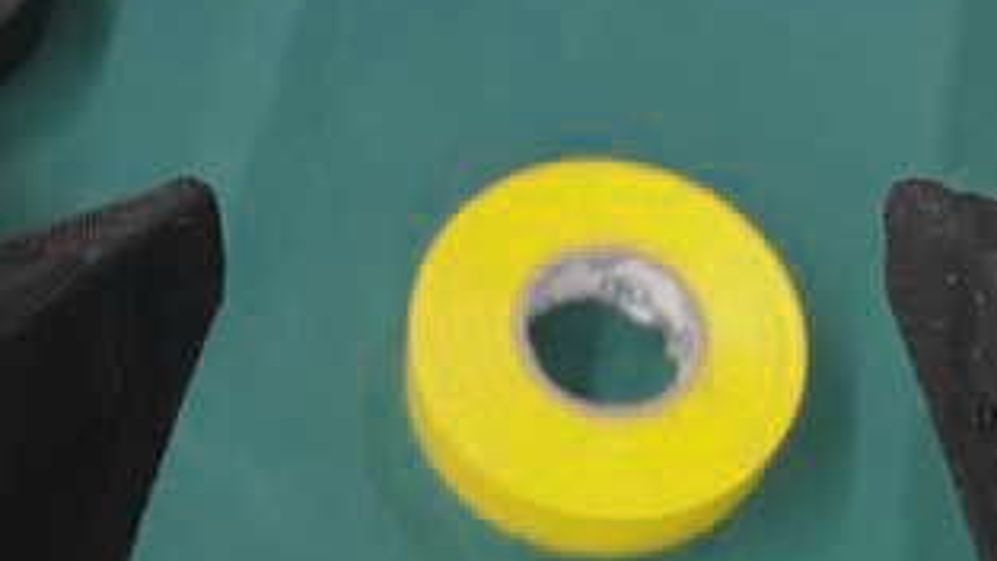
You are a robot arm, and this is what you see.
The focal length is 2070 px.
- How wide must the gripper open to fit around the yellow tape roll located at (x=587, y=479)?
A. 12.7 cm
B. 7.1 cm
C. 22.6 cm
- B
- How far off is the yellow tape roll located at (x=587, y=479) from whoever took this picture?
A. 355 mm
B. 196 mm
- A
